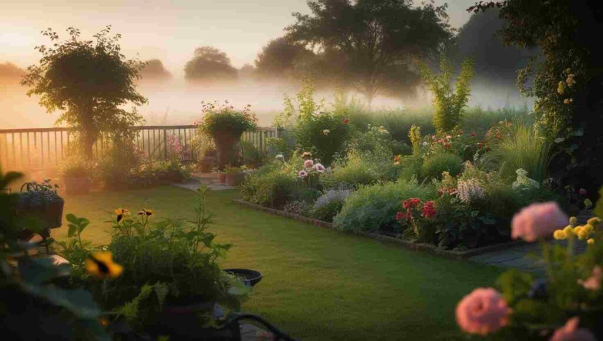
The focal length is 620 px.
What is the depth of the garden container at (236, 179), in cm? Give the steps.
Endpoints: (226, 179), (244, 179)
Actual size ~ 34.1 cm
Size in the image = 244 - 226 = 18 px
Distance = focal length * actual size / size in the image = 620 * 34.1 / 18 = 1174.6 cm
